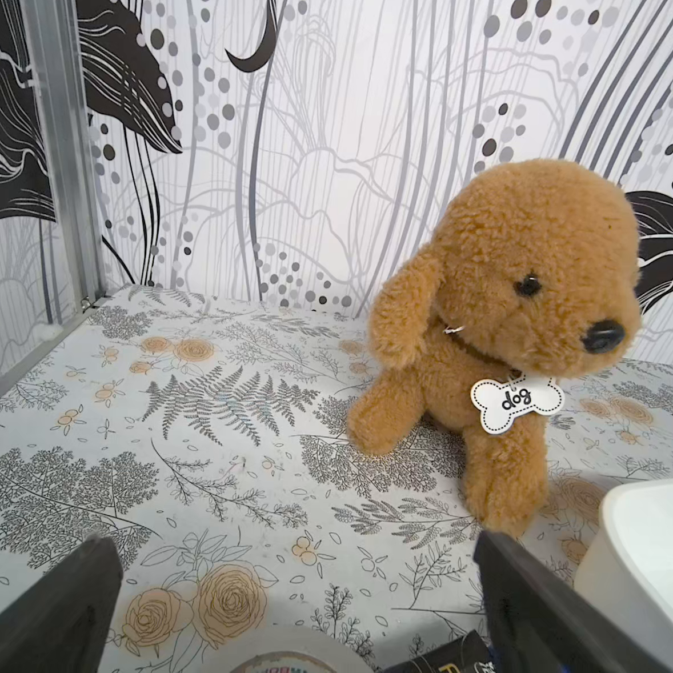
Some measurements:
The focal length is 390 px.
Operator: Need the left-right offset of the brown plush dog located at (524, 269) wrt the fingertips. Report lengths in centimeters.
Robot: Maybe 13.3 centimeters right.
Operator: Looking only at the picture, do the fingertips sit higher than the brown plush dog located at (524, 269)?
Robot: No.
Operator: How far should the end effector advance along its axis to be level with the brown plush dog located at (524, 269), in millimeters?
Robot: Estimated 147 millimeters.
